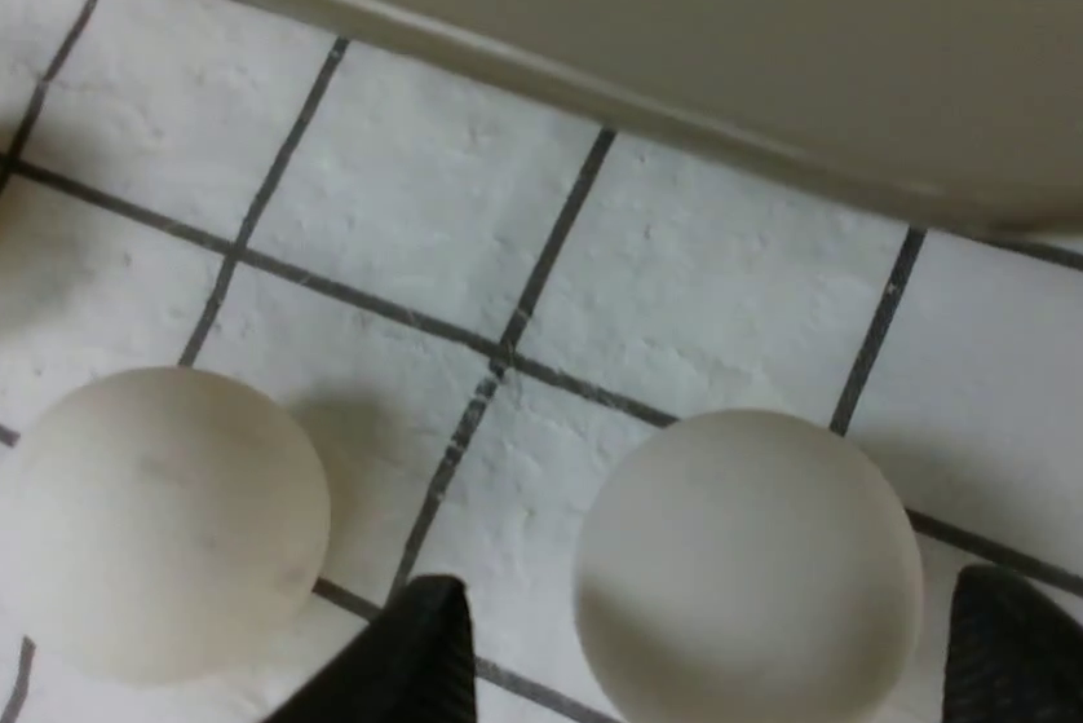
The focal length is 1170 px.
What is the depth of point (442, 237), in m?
0.176
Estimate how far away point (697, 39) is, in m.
0.073
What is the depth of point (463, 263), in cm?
17.4
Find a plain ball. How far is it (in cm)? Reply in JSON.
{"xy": [160, 497], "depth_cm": 13.7}
